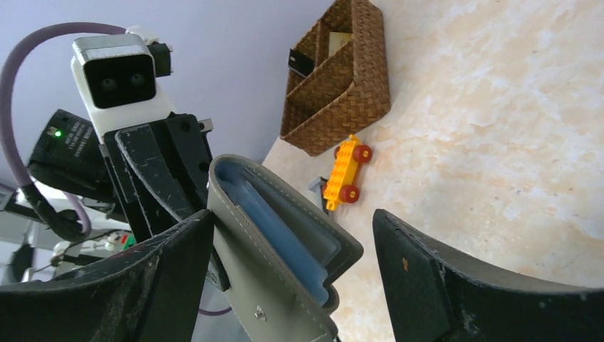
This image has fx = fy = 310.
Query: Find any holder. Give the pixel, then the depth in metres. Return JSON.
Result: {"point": [285, 242], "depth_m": 0.12}
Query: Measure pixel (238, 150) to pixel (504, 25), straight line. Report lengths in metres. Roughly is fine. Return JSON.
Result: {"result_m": 0.62}
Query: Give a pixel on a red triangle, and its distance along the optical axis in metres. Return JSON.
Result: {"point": null, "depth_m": null}
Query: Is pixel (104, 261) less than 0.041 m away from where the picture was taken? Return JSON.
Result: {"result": false}
